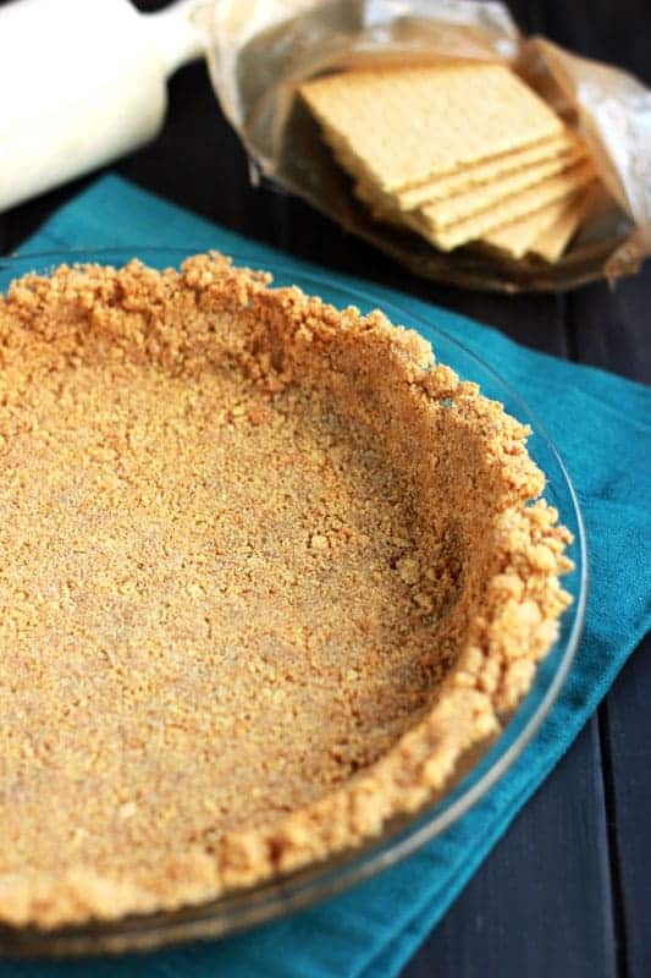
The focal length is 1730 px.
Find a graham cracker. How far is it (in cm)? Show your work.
Pixel: (426, 120)
Endpoints: (321, 122), (556, 115)
Size in pixels = sqrt((556 - 321)^2 + (122 - 115)^2) = 235 px
Physical size: about 8.1 cm
Distance = focal length * physical size / size in pixels = 1730 * 8.1 / 235 = 59.6 cm
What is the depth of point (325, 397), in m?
0.523
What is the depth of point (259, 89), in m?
0.609
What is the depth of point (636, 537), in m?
0.517
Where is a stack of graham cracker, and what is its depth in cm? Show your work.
Pixel: (457, 155)
Endpoints: (301, 89), (586, 209)
Size in pixels = sqrt((586 - 301)^2 + (209 - 89)^2) = 309 px
Physical size: about 10.6 cm
Distance = focal length * physical size / size in pixels = 1730 * 10.6 / 309 = 59.3 cm
